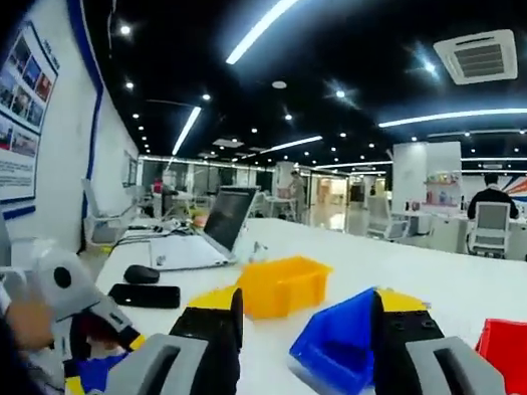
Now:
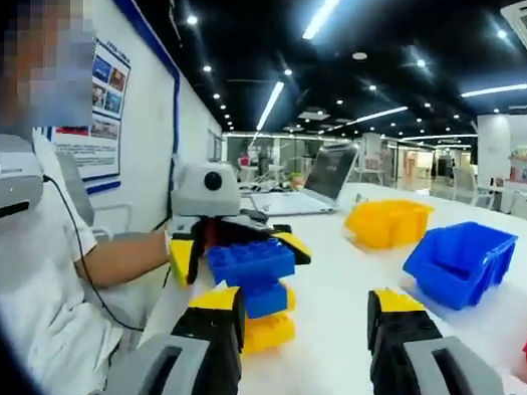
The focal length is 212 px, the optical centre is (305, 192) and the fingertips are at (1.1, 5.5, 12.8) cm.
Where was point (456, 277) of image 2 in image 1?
[348, 370]
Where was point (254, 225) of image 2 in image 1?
[114, 321]
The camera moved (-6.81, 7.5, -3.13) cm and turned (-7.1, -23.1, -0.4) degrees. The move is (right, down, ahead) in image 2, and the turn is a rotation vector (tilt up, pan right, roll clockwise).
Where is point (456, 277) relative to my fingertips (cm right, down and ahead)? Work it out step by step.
Match in image 1: (348, 370)
Lens distortion: too large to triangulate
Depth ≈ 18.7 cm
Right of the camera ≈ 17.7 cm
Down from the camera ≈ 10.1 cm
From the fingertips = (right, down, depth) − fingertips = (17.7, 10.1, 18.7) − (1.1, 5.5, 12.8) = (16.6, 4.6, 5.9) cm
Would the fingertips close on that exact spot? no
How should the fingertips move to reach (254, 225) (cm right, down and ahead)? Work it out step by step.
Match in image 1: (114, 321)
Lens distortion: too large to triangulate
Depth ≈ 22.4 cm
Right of the camera ≈ -5.5 cm
Down from the camera ≈ 3.7 cm
From the fingertips = (right, down, depth) − fingertips = (-5.5, 3.7, 22.4) − (1.1, 5.5, 12.8) = (-6.6, -1.8, 9.6) cm
Would the fingertips close on that exact spot? no
